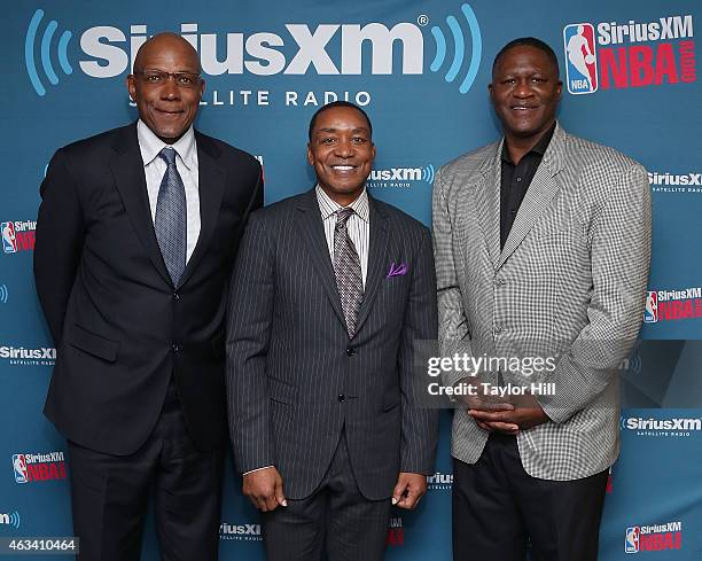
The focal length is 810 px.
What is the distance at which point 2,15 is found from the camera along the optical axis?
115 inches

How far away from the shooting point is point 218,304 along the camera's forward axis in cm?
240

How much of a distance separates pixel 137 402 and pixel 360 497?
0.68 m

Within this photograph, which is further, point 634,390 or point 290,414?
point 634,390

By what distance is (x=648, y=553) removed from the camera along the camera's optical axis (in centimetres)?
293

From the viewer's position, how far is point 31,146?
9.58 feet

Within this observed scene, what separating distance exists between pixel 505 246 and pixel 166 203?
0.97 metres

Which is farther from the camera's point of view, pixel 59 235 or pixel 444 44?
pixel 444 44

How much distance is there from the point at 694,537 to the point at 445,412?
1020 millimetres

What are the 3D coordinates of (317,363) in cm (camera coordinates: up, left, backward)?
(-23, 9, -221)

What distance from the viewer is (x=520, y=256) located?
2.25 metres

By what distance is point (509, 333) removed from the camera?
2.27 meters

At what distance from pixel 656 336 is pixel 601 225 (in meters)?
0.86

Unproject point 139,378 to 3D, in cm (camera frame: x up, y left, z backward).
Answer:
(-27, 59, -226)

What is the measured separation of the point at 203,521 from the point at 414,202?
1.30 meters

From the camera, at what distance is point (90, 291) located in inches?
91.3

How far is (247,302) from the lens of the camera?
7.25 feet

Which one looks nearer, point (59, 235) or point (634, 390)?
point (59, 235)

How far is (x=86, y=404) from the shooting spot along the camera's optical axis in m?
2.27

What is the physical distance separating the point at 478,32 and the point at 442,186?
2.23 feet

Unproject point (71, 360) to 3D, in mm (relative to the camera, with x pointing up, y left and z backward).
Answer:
(-229, 795, -2293)
